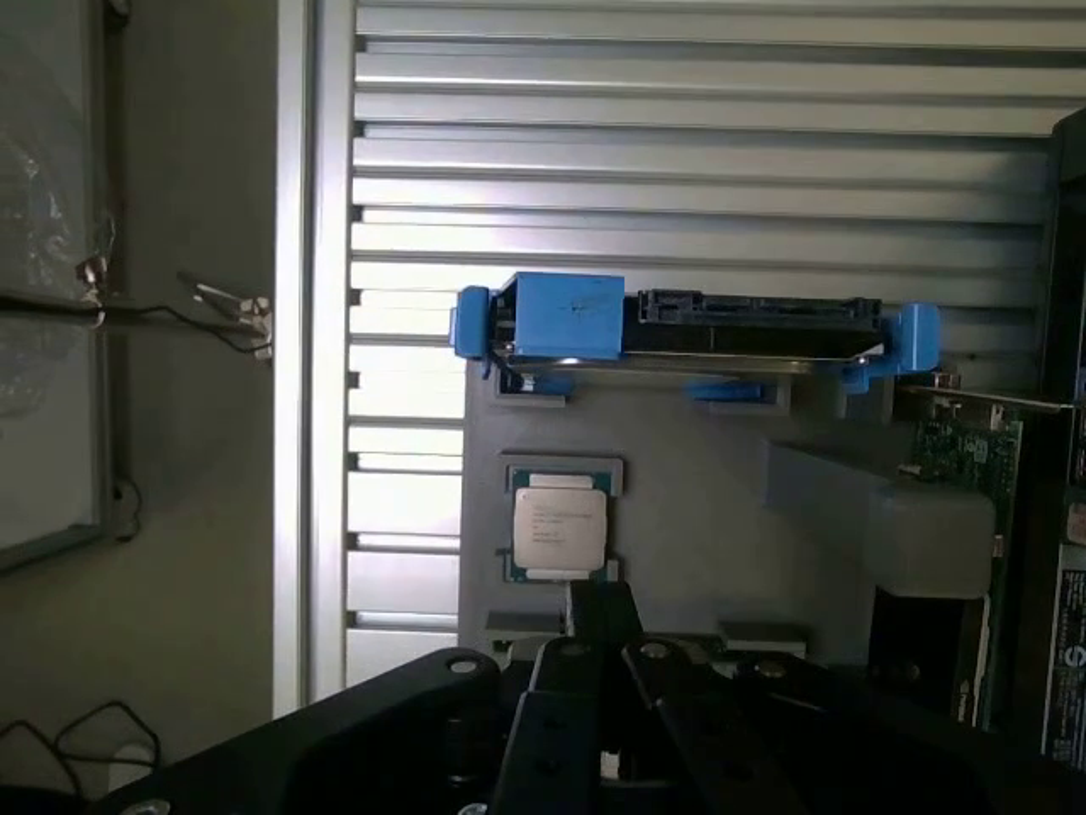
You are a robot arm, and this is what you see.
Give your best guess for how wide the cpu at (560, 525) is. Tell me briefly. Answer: My estimate is 1.7 inches.
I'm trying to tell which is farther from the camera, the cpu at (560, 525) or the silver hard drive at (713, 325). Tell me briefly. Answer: The cpu is further away.
